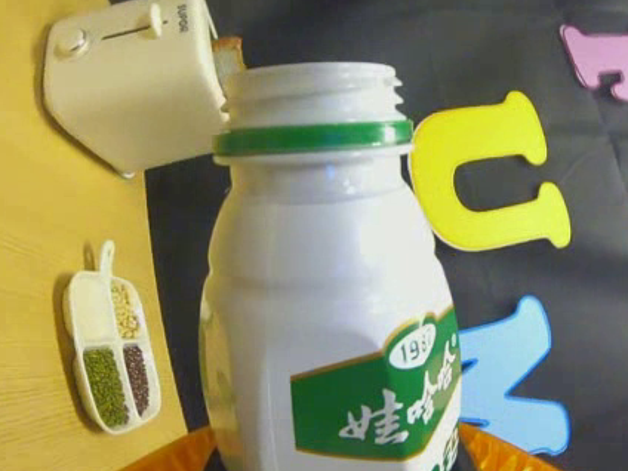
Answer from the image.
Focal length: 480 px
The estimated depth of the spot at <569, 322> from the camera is eight hundred thirty-seven millimetres.
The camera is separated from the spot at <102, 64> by four hundred fifty-six millimetres.
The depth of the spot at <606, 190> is nine hundred twenty-eight millimetres.
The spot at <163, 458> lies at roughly one hundred eleven millimetres from the camera.
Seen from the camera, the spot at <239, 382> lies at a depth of eighty-seven millimetres.
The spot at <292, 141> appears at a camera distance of eighty-three millimetres.
